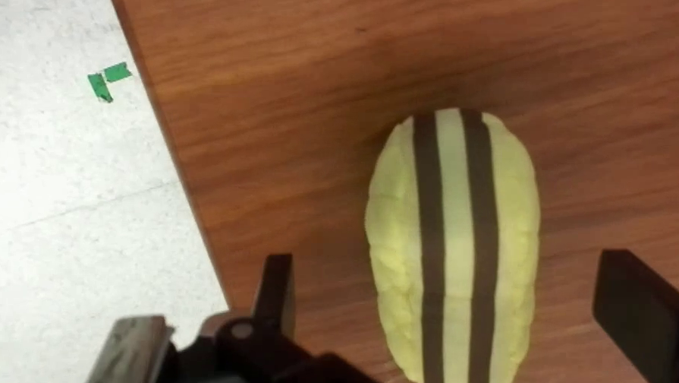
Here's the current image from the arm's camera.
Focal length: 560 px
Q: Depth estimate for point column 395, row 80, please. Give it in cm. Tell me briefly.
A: The depth of point column 395, row 80 is 19.0 centimetres.
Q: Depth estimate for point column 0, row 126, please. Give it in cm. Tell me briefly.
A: The depth of point column 0, row 126 is 87.0 centimetres.
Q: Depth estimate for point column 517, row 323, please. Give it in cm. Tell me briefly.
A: The depth of point column 517, row 323 is 16.2 centimetres.
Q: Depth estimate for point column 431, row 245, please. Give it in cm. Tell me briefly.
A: The depth of point column 431, row 245 is 15.5 centimetres.
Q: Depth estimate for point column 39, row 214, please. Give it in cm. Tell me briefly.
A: The depth of point column 39, row 214 is 92.0 centimetres.
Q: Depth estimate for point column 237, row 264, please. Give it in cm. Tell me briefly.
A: The depth of point column 237, row 264 is 21.7 centimetres.
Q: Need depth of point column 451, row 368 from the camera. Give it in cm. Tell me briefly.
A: The camera sees point column 451, row 368 at a depth of 17.1 centimetres.
